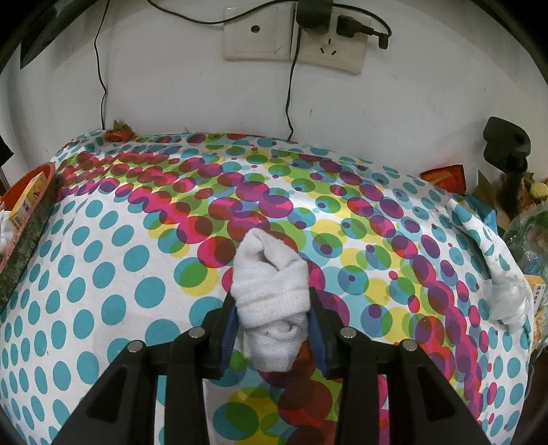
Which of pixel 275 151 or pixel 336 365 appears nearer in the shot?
pixel 336 365

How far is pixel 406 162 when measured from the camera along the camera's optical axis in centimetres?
24.2

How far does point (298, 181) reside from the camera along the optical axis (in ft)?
0.688

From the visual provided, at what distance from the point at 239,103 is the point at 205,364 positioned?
0.289 meters

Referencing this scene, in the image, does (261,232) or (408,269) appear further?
(408,269)

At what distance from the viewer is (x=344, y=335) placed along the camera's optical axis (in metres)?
0.072

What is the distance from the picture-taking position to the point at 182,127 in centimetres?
28.2

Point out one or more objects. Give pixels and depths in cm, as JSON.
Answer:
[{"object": "dotted tablecloth", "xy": [103, 274], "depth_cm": 12.8}]

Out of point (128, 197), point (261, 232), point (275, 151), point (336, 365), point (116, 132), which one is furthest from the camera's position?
point (116, 132)

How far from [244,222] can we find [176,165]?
12.9cm

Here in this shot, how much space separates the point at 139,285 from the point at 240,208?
105mm

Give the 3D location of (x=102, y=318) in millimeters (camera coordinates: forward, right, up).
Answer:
(106, -119, -58)

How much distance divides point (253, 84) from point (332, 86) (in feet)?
0.322

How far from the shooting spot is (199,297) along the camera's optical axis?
12.7 centimetres

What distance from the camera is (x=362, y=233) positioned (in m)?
0.169

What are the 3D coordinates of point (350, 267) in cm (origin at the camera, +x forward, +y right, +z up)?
(14.7, 5.9, -2.3)

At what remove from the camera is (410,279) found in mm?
140

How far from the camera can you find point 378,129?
22.3 centimetres
